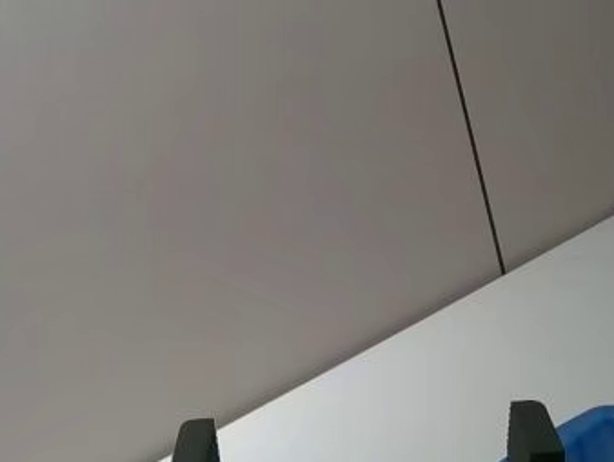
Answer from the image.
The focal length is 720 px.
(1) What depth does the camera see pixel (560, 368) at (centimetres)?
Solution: 51.3cm, roughly.
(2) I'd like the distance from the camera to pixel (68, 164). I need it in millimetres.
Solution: Its depth is about 482mm.
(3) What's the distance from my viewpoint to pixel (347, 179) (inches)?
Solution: 22.7in, roughly.
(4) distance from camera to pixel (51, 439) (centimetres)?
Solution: Somewhere near 51.2cm.
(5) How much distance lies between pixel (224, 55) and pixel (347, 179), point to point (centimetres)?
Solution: The distance is about 14.0cm.
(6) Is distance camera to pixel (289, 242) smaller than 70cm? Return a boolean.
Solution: True
